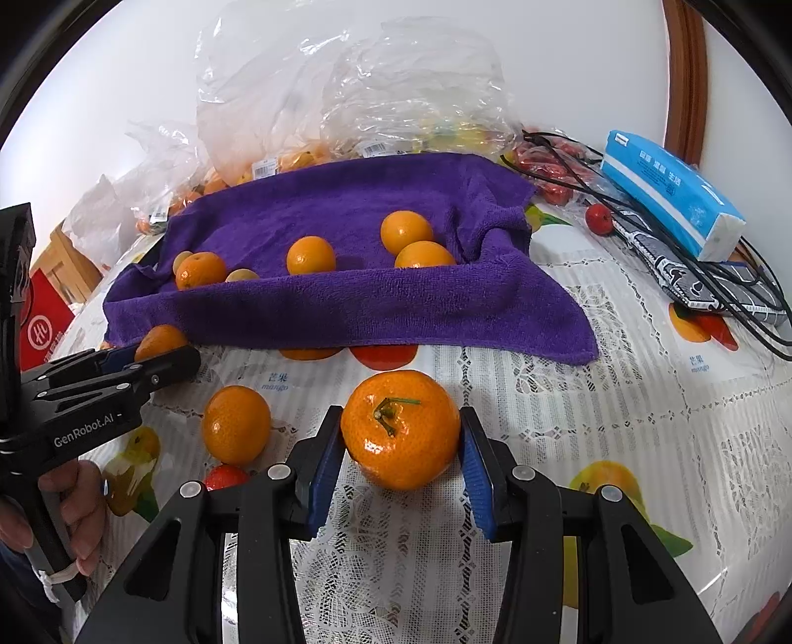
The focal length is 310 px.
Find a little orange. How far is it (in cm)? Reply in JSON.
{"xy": [400, 421], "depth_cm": 9.4}
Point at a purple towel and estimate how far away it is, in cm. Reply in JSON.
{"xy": [496, 300], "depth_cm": 13.5}
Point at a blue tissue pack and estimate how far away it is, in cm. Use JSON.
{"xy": [628, 150], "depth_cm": 19.5}
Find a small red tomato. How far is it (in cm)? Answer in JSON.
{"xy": [598, 213], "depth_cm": 20.5}
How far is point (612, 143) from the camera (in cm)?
21.3
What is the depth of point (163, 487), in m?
0.11
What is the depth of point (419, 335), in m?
0.15
